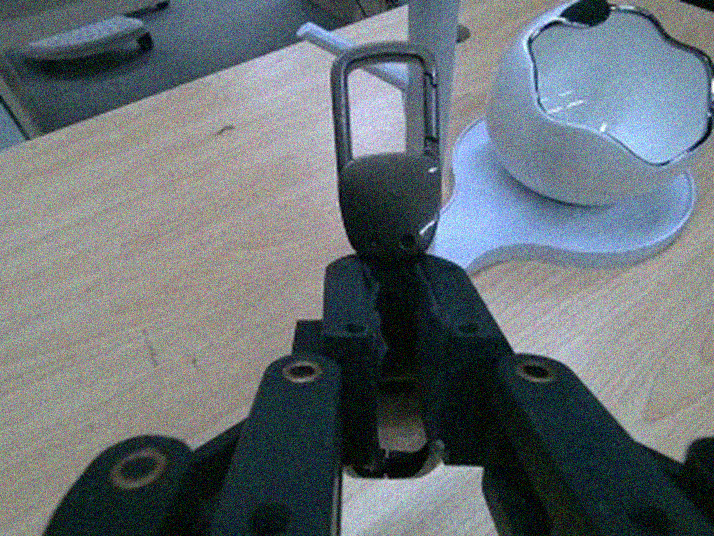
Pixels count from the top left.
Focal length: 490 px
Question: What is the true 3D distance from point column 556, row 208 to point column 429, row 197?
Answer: It comes to 25.9cm.

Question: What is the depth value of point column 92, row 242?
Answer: Looks like 34.9cm.

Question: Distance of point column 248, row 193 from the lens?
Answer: That's 37.6cm.

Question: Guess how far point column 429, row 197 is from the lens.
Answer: I'd estimate 10.8cm.

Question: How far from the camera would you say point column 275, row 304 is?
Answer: 30.8cm, roughly.

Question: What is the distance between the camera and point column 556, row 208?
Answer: Around 33.6cm.

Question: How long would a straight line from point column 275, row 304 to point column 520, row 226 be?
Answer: Estimated: 17.0cm.

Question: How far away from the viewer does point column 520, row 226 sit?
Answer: That's 32.6cm.

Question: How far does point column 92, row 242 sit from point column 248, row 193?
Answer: It's about 12.0cm.

